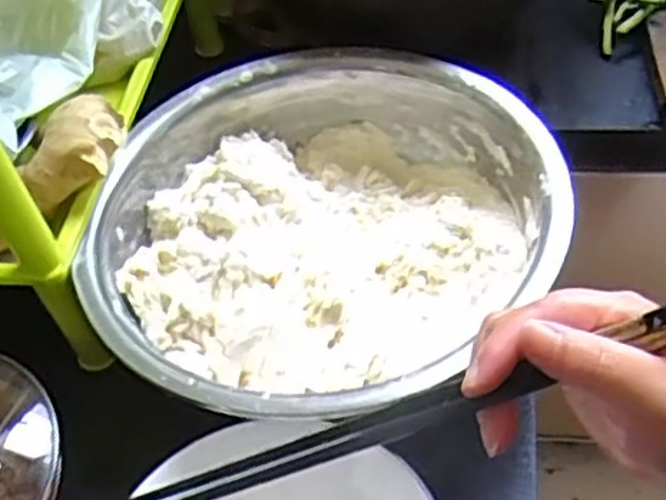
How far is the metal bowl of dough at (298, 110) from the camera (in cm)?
61.3
